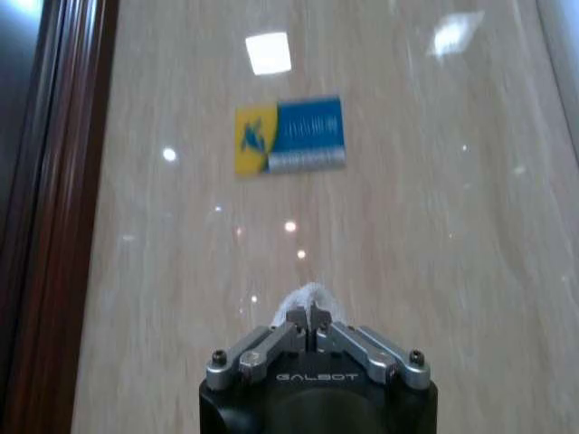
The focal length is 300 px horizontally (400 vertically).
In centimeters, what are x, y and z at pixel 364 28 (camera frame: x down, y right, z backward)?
(-17.4, 8.2, -35.1)

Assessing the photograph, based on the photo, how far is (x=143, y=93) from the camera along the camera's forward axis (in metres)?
0.36

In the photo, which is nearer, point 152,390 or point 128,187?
point 152,390

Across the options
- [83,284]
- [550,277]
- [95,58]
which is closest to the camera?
[550,277]

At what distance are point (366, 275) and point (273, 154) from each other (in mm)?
139

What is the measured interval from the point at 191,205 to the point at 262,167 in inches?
3.36

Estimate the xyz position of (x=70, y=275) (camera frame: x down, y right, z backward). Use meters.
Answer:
(0.042, -0.238, -0.308)

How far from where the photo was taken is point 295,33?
1.176ft

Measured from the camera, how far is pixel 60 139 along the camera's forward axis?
33.1 centimetres

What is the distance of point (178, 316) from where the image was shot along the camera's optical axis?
303 mm

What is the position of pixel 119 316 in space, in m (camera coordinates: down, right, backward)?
(0.074, -0.185, -0.307)

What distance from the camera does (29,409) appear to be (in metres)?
0.28

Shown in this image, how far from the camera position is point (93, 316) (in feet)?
1.01

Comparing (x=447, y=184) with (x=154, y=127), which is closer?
(x=447, y=184)

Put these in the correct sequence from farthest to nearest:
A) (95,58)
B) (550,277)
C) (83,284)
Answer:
1. (95,58)
2. (83,284)
3. (550,277)

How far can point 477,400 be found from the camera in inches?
10.28

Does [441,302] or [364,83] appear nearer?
[441,302]

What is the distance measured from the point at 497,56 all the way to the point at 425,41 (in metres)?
0.08

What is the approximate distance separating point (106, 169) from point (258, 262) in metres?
0.20

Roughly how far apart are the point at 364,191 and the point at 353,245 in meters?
0.04

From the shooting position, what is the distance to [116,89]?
1.182 feet

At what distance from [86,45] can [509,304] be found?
51.1 cm

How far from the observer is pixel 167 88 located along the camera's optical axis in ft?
1.17
